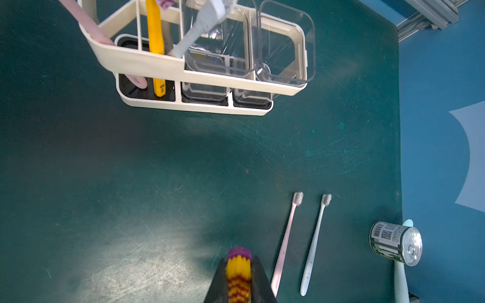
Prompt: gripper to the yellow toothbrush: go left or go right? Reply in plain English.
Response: The yellow toothbrush lies to the gripper's left.

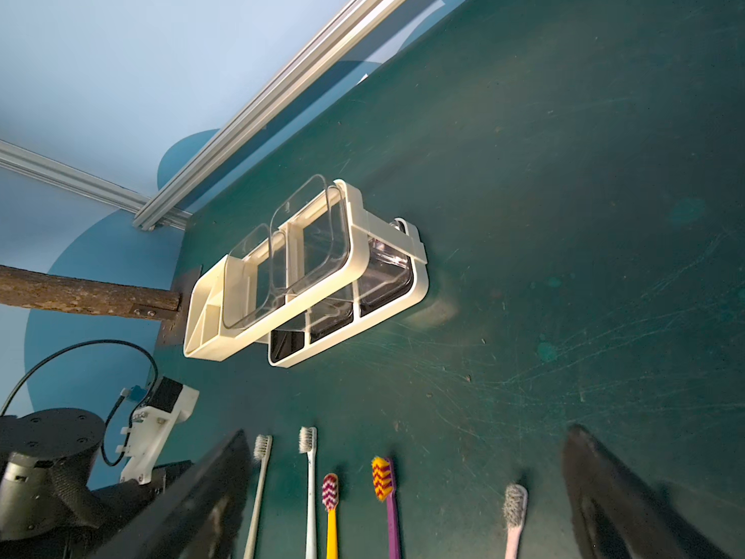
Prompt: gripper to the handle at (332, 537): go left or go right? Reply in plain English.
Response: The handle at (332, 537) lies to the gripper's left.

